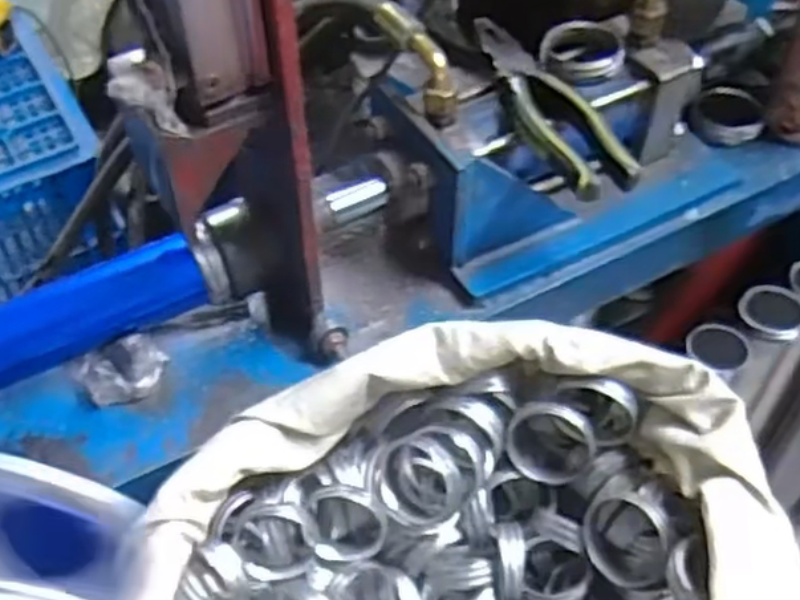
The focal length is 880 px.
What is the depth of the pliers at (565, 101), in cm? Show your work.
Edge pixels: (577, 22), (578, 198)
Actual size parallel to the image plane ≈ 12.4 cm
Apparent size = √((578 - 577)² + (198 - 22)²) = 176 px
Distance = focal length × actual size / apparent size = 880 × 12.4 / 176 = 62.0 cm
